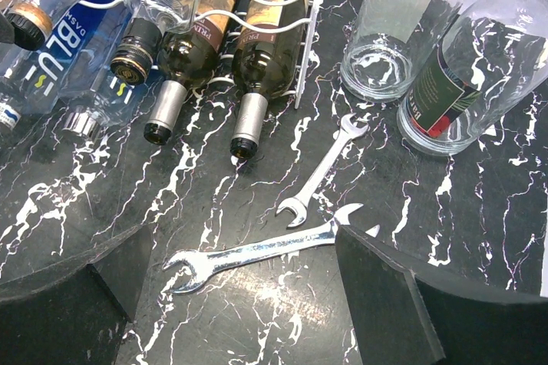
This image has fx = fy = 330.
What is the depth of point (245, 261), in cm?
33.8
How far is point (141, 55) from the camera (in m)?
0.262
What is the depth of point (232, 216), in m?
0.361
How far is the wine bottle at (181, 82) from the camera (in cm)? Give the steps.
True size ~ 14.0 cm
Edge pixels: (166, 142), (197, 22)
Apparent size = sqrt((197 - 166)**2 + (142 - 22)**2) = 124 px
Distance = focal length * true size / apparent size = 330 * 14.0 / 124 = 37.3 cm
